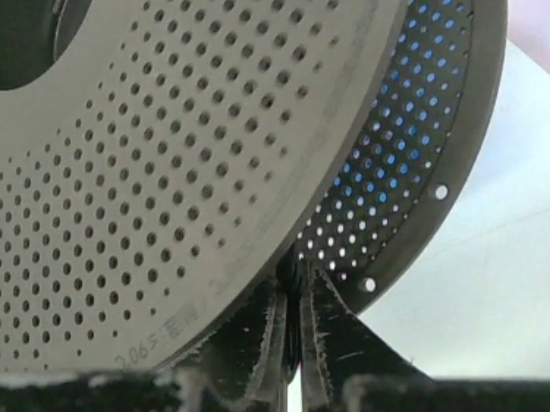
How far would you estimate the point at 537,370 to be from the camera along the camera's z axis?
0.434 m

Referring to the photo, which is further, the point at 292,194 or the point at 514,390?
the point at 292,194

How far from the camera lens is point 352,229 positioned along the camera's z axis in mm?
155

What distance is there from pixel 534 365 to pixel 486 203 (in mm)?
174

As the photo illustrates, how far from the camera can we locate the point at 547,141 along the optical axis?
0.597 m

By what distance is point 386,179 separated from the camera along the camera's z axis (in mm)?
155

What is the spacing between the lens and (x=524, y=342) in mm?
450

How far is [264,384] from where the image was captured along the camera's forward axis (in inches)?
2.87

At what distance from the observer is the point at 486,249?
0.516 meters

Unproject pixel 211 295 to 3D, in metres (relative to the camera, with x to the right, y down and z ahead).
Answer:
(-0.010, 0.015, 0.096)

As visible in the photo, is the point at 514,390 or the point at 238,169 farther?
the point at 238,169

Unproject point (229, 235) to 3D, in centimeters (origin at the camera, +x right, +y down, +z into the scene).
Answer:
(-0.8, 0.5, 9.6)

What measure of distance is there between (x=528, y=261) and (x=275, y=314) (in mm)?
457

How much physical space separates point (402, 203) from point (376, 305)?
0.357m

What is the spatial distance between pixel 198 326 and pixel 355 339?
0.026 meters

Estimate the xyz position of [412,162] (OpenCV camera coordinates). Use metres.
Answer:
(0.037, -0.012, 0.153)

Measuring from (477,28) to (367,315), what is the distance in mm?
367

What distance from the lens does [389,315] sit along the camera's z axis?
48.6 centimetres

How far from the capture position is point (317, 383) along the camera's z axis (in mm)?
73

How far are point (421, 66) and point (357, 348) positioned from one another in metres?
0.095
